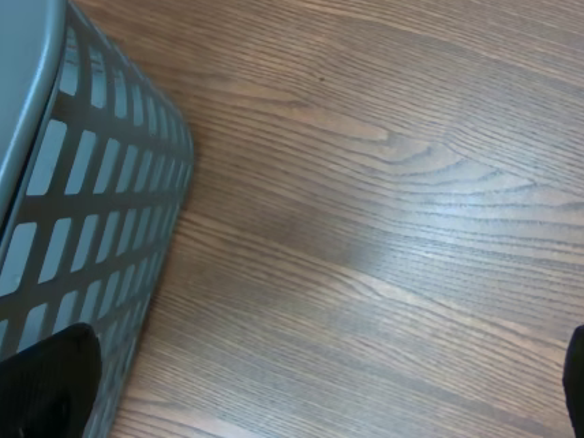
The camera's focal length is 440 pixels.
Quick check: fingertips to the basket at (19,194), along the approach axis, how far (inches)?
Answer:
2.1 in
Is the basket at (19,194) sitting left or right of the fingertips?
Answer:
left
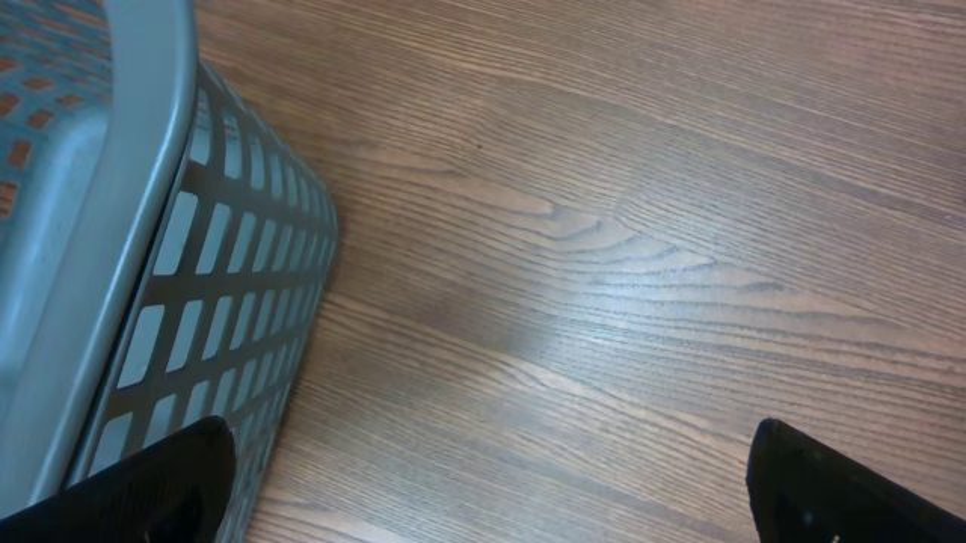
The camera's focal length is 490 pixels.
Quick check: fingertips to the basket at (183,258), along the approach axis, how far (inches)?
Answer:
3.1 in
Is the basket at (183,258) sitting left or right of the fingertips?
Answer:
left
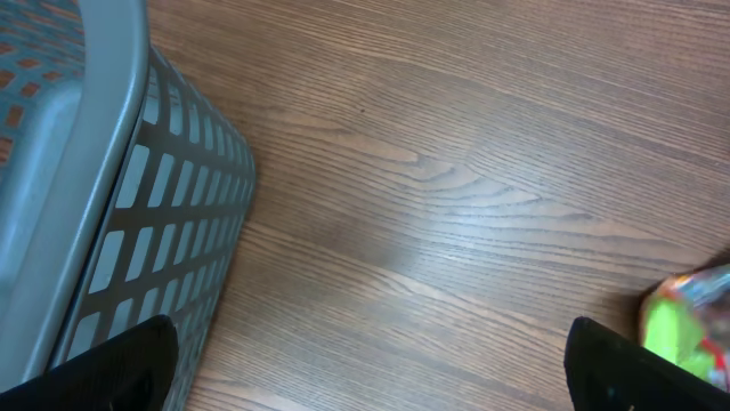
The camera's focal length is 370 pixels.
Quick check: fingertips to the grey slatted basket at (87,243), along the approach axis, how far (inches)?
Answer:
1.7 in
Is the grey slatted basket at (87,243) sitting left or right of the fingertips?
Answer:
left
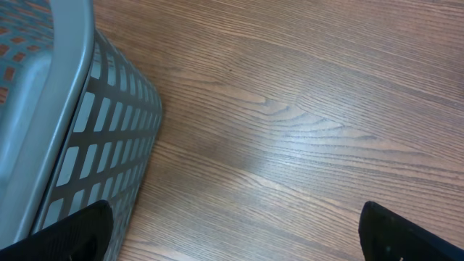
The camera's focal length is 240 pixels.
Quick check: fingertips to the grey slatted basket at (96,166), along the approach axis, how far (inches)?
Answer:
3.6 in
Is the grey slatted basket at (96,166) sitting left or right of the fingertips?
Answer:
left
